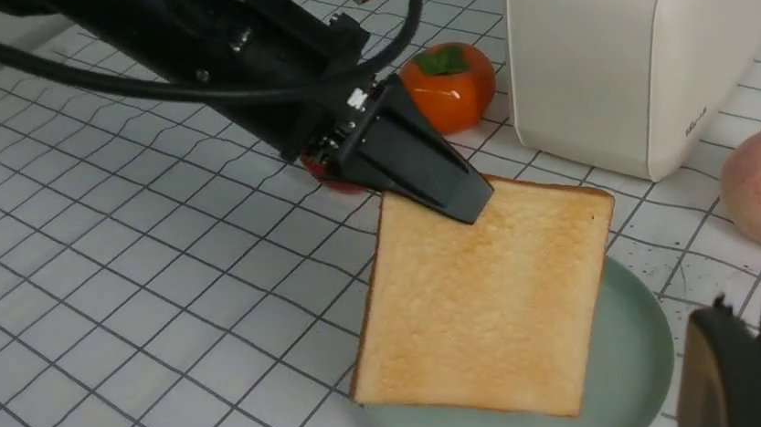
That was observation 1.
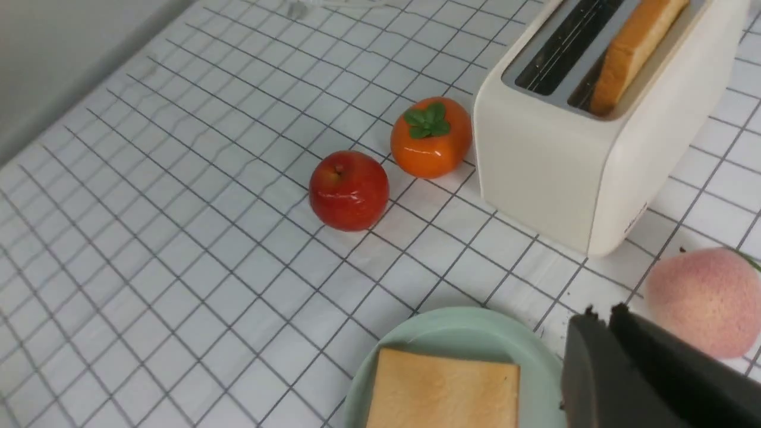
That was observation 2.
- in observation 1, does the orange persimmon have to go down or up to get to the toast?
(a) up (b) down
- (b)
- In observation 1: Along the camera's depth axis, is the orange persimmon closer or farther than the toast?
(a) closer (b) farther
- (b)
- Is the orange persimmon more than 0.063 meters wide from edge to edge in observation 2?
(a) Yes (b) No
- (a)
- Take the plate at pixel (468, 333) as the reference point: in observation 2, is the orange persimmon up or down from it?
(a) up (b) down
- (a)
